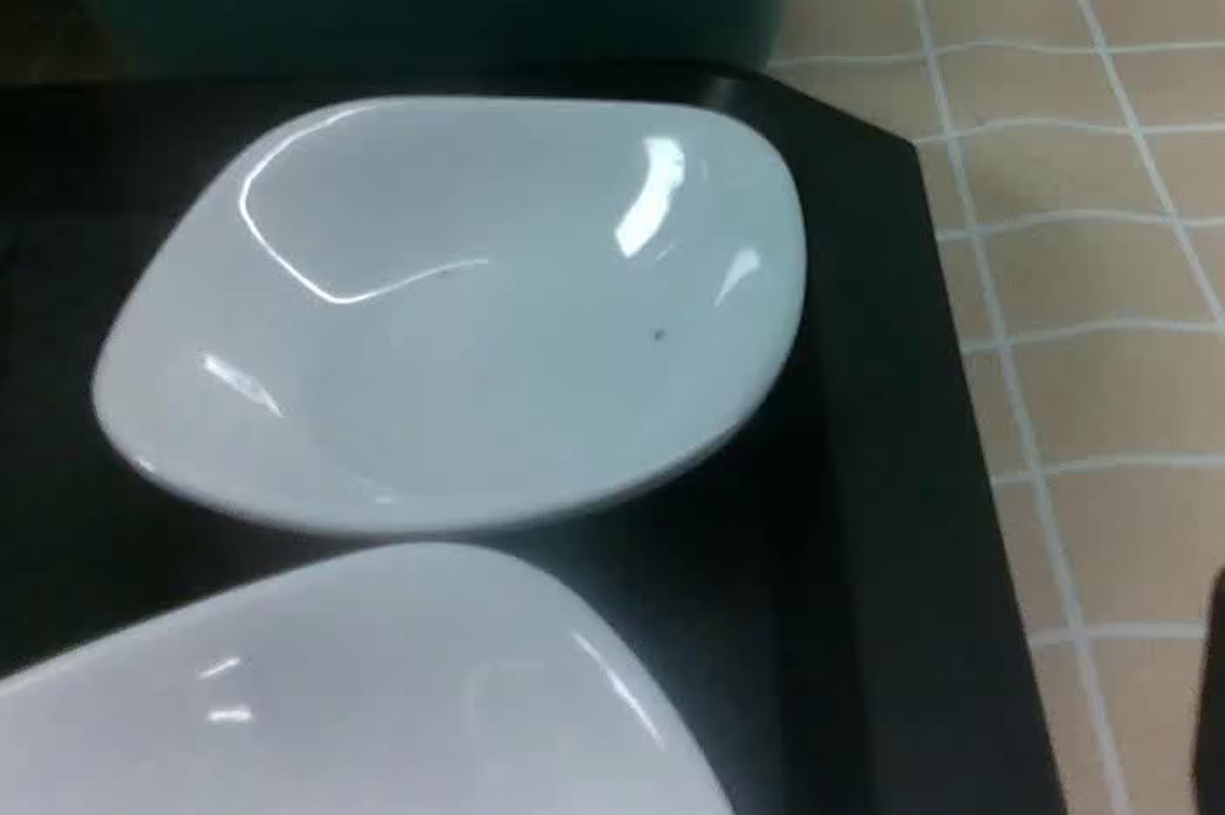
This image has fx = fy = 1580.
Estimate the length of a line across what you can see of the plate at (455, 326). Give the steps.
Physical size ~ 13.2 cm
Edges: (119, 316), (798, 316)
Size in pixels = 798 - 119 = 679 px
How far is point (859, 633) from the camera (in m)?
0.25
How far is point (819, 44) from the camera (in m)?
0.45
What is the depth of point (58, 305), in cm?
35.9
